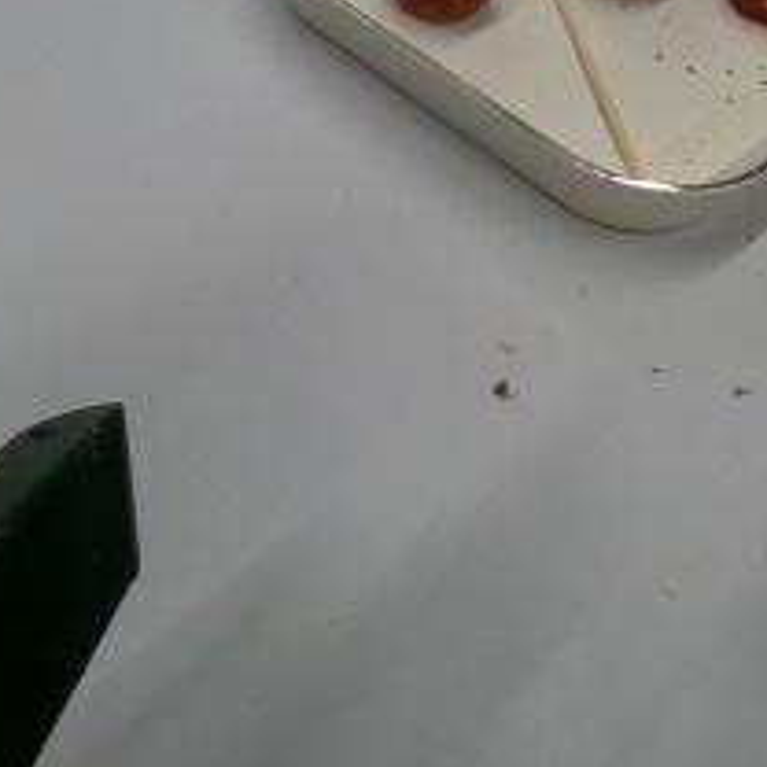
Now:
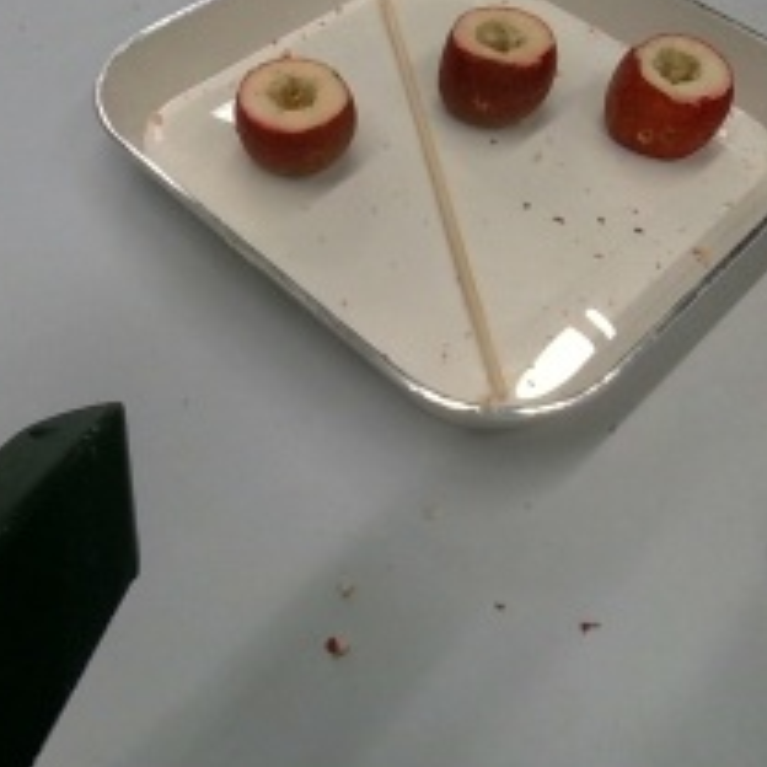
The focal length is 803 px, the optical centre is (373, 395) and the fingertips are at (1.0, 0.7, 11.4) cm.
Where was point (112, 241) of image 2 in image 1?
[270, 65]
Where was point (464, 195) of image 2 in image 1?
[600, 45]
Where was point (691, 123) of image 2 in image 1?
out of view
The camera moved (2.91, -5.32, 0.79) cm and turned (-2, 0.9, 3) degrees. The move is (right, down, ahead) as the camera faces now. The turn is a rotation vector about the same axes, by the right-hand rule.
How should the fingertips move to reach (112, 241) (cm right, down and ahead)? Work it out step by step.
Same point in image 1: (270, 65)
Lens distortion: small
Corrected for the turn = (270, 65) rotated by (2, -0.9, -3) degrees = (237, 37)
Parallax in y = 37 - 241 = -204 px
Pixels from centre = 37 - 395 = -358 px
Depth = (focal length * move down - pixels from centre * move ahead) / parallax = (803 * (-5.32) - (-358) * 0.79) / (-204) = (-4271.96 - (-282.82)) / (-204) = -3989.14 / (-204) = 19.6 cm
Right of the camera = (x - centre x) * depth / focal length = (112 - 373) * 19.6 / 803 = -6.4 cm
Down from the camera = (y - centre y) * depth / focal length = (241 - 395) * 19.6 / 803 = -3.8 cm
From the fingertips = (right, down, depth) - fingertips = (-6.4, -3.8, 19.6) - (1.0, 0.7, 11.4) = (-7.4, -4.5, 8.2) cm
Between the fingers? no
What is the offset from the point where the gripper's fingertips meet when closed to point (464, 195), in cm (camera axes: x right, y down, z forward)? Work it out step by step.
Same point in image 1: (600, 45)
Lens distortion: small
Corrected for the turn = (600, 45) rotated by (2, -0.9, -3) degrees = (570, 1)
Parallax in y = 1 - 195 = -194 px
Pixels from centre = 1 - 395 = -394 px
Depth = (focal length * move down - pixels from centre * move ahead) / parallax = (803 * (-5.32) - (-394) * 0.79) / (-194) = (-4271.96 - (-311.26)) / (-194) = -3960.7 / (-194) = 20.4 cm
Right of the camera = (x - centre x) * depth / focal length = (464 - 373) * 20.4 / 803 = 2.3 cm
Down from the camera = (y - centre y) * depth / focal length = (195 - 395) * 20.4 / 803 = -5.1 cm
From the fingertips = (right, down, depth) - fingertips = (2.3, -5.1, 20.4) - (1.0, 0.7, 11.4) = (1.3, -5.8, 9.0) cm
Between the fingers? no
